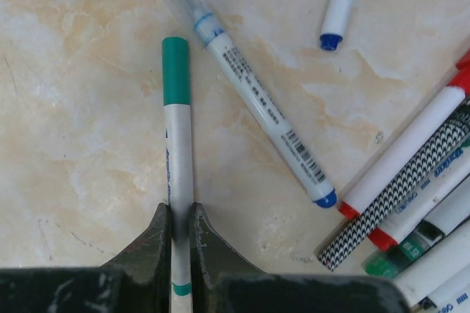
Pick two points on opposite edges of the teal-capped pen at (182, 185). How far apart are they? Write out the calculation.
Real size ≈ 1.2 cm
Edge pixels: (167, 186), (193, 185)
Size in pixels = √((193 - 167)² + (186 - 185)²) = 26 px
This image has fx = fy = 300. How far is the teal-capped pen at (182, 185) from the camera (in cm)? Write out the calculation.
Distance = focal length × real size / size in pixels = 300 × 1.2 / 26 = 13.8 cm
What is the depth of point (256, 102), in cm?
13.6
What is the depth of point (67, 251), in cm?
16.1
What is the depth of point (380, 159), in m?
0.137
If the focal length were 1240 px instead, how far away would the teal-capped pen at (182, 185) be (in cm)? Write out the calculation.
Distance = focal length × real size / size in pixels = 1240 × 1.2 / 26 = 57.2 cm
